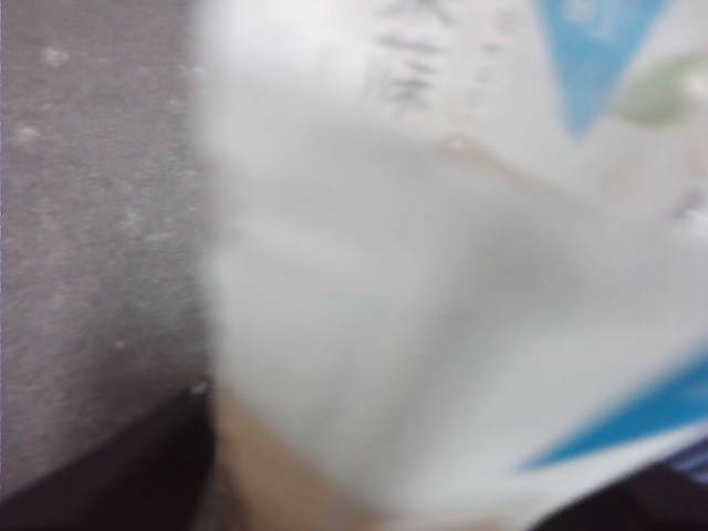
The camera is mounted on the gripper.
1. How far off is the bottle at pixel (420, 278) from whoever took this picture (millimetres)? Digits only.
176
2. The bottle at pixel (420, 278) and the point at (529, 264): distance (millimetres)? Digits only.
41
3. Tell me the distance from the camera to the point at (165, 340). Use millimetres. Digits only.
200
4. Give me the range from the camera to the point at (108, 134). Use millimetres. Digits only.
267
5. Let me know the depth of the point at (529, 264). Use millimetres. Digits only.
182
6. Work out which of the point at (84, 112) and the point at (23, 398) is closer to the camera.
point at (23, 398)
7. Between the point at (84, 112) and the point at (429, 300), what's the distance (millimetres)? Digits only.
225
